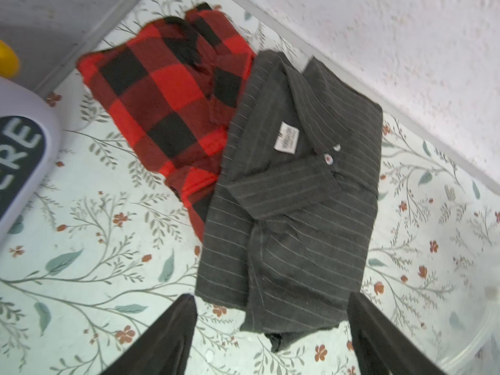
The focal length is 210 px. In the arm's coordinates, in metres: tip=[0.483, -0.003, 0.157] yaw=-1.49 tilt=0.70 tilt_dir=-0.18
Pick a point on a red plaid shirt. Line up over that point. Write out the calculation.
Red plaid shirt: at (159, 98)
Where the gripper would land: (254, 269)
Gap right in the picture ≈ -0.098 m
Gap up in the picture ≈ 0.158 m
Picture right, in the arm's axes = (cos(yaw), sin(yaw)) = (cos(-1.49), sin(-1.49)) = (0.081, -0.997)
Picture up, in the arm's axes = (-sin(yaw), cos(yaw)) = (0.997, 0.081)
Move = gap right × picture right + gap up × picture up = -0.098 × (0.081, -0.997) + 0.158 × (0.997, 0.081) = (0.150, 0.111) m
New position = tip + move = (0.483, -0.003) + (0.150, 0.111) = (0.633, 0.108) m
Distance to move = √(0.150² + 0.111²) = 0.187 m
Already lined up (within 0.02 m)? 0.187 ≥ 0.02, so no
